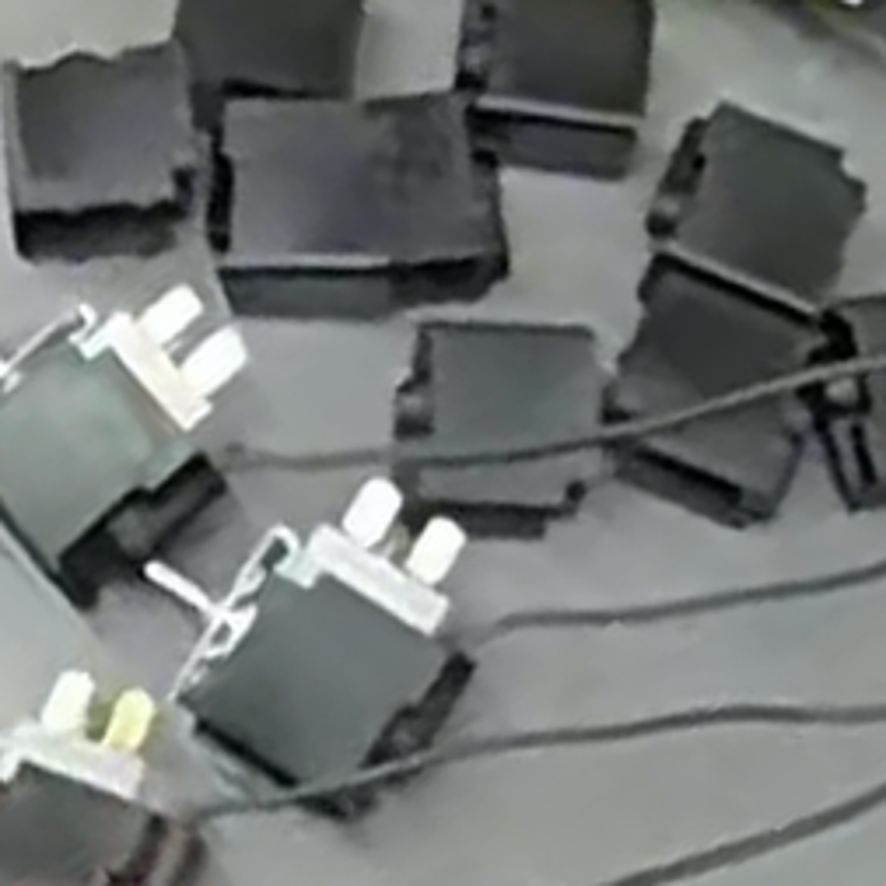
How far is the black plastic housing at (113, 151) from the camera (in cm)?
50.4
